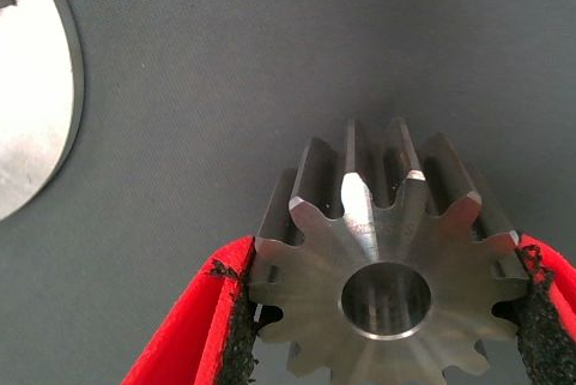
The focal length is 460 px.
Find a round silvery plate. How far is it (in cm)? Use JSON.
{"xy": [14, 58], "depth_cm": 13.4}
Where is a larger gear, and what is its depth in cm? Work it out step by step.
Position in the image: (384, 275)
Opposite edges: (265, 219), (494, 304)
Span in pixels = √((494 − 265)² + (304 − 219)²) = 244 px
Real span ≈ 4.3 cm
Depth = focal length × real span ÷ span in pixels = 460 × 4.3 ÷ 244 = 8.1 cm
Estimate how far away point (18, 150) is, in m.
0.146
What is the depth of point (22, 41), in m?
0.132
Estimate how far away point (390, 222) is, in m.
0.075
